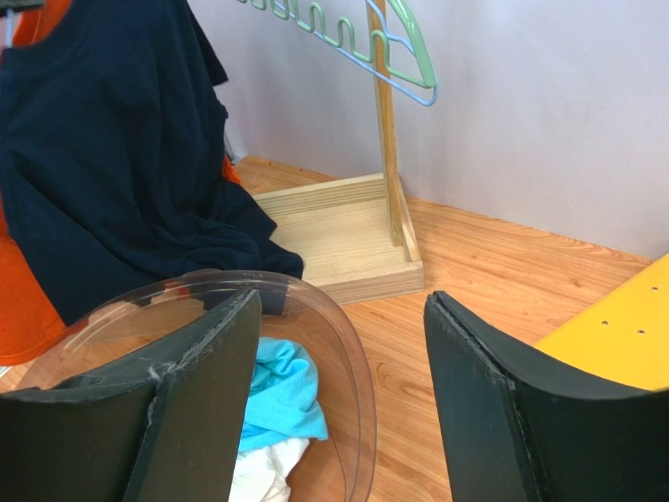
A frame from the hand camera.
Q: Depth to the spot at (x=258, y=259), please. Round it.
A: Roughly 27 in.
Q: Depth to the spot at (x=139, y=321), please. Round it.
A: Roughly 25 in.
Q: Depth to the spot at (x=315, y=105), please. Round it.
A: Roughly 32 in.
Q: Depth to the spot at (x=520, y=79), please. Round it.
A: Roughly 23 in.
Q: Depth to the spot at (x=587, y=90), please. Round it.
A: Roughly 22 in.
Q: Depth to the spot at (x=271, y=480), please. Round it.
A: Roughly 18 in.
